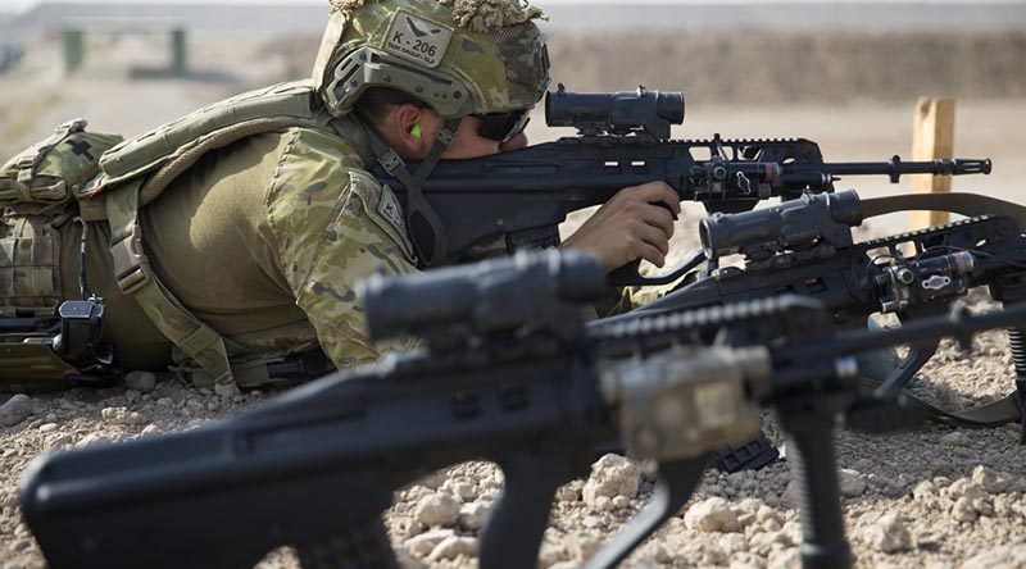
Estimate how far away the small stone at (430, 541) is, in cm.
360.0
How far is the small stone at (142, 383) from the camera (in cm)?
527.7
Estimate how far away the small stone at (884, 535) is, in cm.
354.5
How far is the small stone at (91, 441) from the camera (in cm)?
454.3
